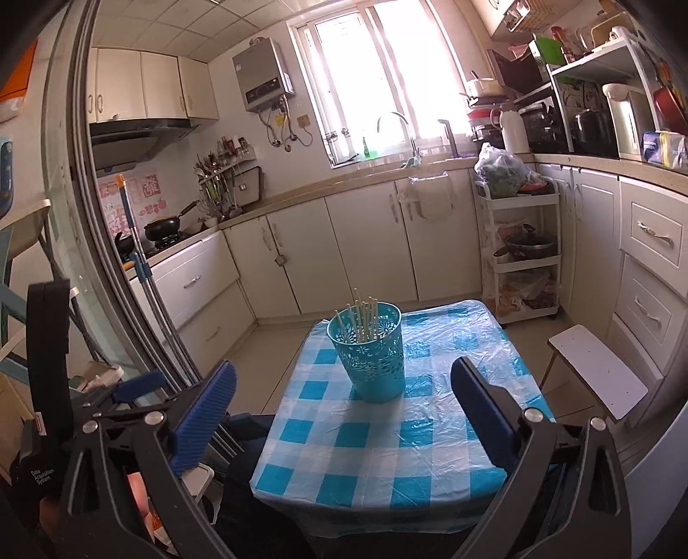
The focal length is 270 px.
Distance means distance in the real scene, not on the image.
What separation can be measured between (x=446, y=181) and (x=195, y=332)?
4.738 ft

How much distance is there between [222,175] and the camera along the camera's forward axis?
1783mm

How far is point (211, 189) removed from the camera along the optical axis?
5.953 ft

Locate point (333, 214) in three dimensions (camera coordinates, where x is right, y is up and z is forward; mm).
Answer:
(-55, 381, 1338)

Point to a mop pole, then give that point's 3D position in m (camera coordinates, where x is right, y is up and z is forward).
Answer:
(142,267), at (-0.534, 0.055, 0.549)

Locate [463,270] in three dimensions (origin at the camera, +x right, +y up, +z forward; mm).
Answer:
(627, 93, 1292)

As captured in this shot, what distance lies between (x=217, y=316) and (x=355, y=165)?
4.408 feet

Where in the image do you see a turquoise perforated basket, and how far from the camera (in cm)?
(373, 358), 40.9 cm

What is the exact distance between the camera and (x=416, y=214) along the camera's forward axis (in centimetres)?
122.5

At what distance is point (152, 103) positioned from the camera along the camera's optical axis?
3.399ft

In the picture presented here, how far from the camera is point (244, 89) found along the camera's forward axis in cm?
140.0

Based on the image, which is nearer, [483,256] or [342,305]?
[483,256]

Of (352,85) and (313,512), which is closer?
(313,512)

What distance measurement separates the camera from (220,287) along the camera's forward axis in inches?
57.95

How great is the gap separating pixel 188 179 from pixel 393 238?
1774mm

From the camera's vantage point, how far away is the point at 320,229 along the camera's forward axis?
4.566 ft

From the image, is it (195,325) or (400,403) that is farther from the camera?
(195,325)

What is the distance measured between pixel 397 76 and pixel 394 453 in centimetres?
203.7

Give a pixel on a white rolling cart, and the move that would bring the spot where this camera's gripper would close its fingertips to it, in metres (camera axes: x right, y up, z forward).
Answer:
[529,264], offset (0.798, 0.137, 0.807)

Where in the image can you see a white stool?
(597, 370)

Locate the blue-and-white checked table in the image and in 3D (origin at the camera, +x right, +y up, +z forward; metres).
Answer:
(387, 443), at (0.071, -0.255, 0.375)

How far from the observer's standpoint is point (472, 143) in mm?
1423
